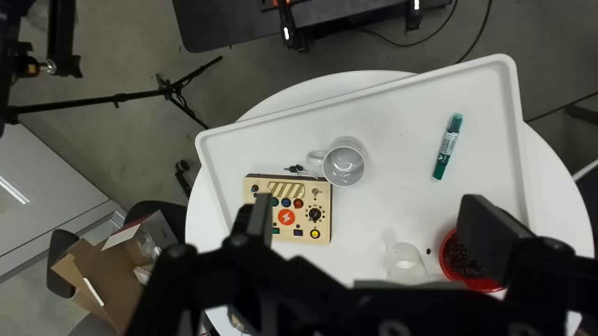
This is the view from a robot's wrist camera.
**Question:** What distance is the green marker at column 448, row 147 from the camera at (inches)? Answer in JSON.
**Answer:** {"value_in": 26.7}

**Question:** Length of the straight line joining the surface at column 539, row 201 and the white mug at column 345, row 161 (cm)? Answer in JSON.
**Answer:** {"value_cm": 38.7}

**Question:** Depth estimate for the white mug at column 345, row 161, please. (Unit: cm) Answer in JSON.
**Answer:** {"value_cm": 73.1}

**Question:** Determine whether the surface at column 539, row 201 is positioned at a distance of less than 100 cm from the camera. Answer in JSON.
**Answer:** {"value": true}

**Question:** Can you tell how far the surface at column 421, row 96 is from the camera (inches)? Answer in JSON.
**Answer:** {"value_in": 26.6}

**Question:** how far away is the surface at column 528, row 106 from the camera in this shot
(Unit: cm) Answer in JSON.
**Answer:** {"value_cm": 135.4}

